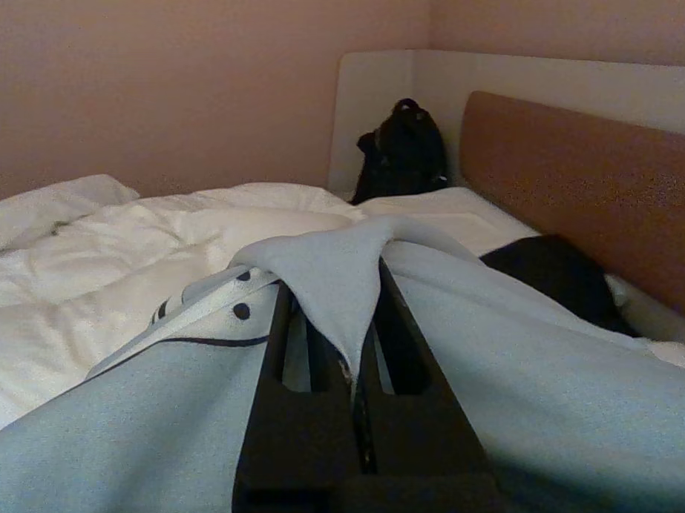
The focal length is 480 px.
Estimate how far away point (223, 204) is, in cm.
159.3
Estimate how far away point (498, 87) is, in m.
1.49
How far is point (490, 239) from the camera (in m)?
1.31
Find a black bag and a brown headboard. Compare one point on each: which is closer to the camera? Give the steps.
Black bag: at (404, 153), depth ≈ 175.5 cm
Brown headboard: at (625, 199), depth ≈ 101.5 cm
Comparison: 101.5 < 175.5
Answer: brown headboard
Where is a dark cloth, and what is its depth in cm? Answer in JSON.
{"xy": [554, 273], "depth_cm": 110.1}
